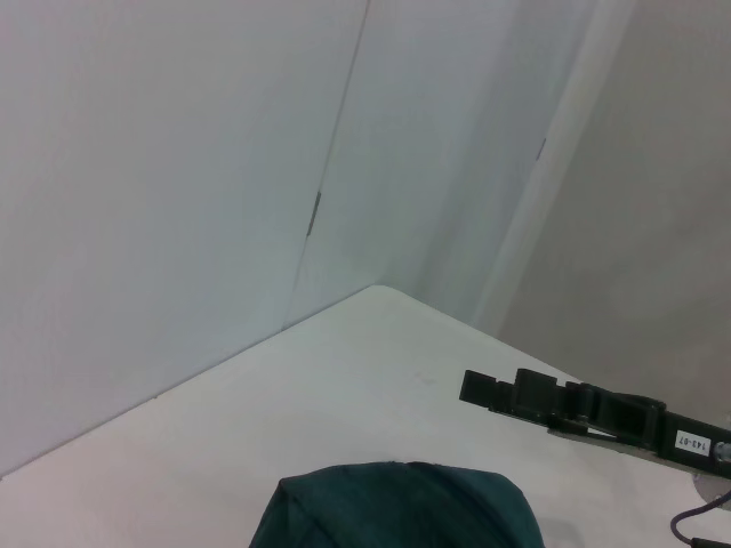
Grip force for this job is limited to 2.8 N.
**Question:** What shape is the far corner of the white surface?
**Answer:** Rounded

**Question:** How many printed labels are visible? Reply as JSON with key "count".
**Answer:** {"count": 1}

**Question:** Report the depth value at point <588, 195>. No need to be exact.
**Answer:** 1426 millimetres.

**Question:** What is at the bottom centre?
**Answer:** Dark teal fabric

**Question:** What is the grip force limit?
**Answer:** The grip force limit is 2.8 N.

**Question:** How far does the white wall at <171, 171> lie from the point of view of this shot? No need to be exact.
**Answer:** 435 millimetres.

